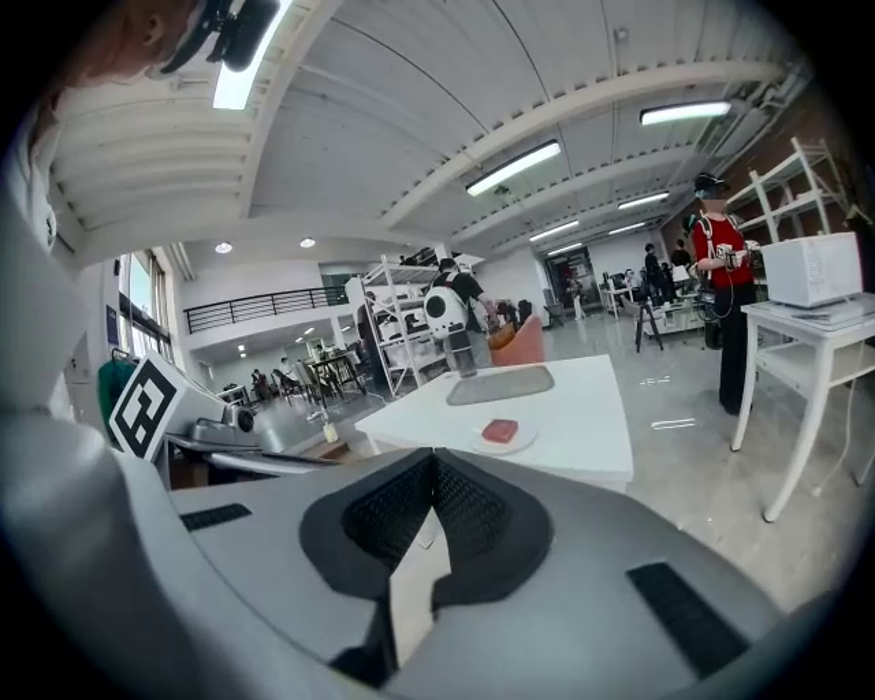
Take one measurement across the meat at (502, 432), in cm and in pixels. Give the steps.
Real size ≈ 7.4 cm
Edges: (481, 432), (516, 432)
Size in the image = 516 - 481 = 35 px
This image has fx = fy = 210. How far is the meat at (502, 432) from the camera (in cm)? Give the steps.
Distance = focal length * real size / size in the image = 210 * 7.4 / 35 = 44.4 cm
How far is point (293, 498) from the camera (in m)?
0.048
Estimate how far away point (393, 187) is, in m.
2.327
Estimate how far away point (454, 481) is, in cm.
8.6
